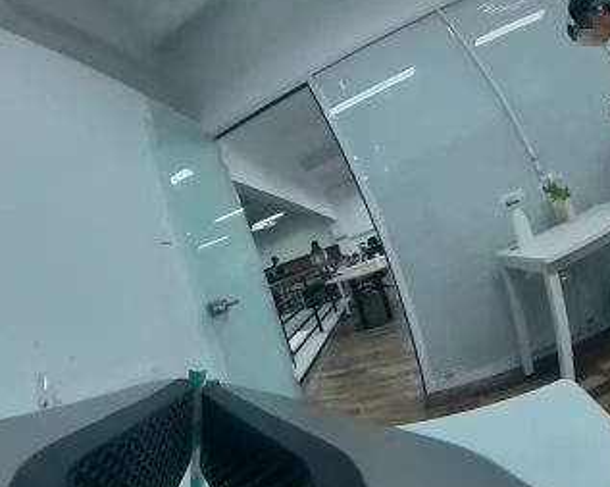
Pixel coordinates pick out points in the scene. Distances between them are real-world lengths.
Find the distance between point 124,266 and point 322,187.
2.91 metres
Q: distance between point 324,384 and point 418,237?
1.53 metres
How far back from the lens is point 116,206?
1.09 metres
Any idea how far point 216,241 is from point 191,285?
0.35 metres
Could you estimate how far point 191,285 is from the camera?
1.44 metres
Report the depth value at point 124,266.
1.04 metres
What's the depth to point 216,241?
1.68 metres
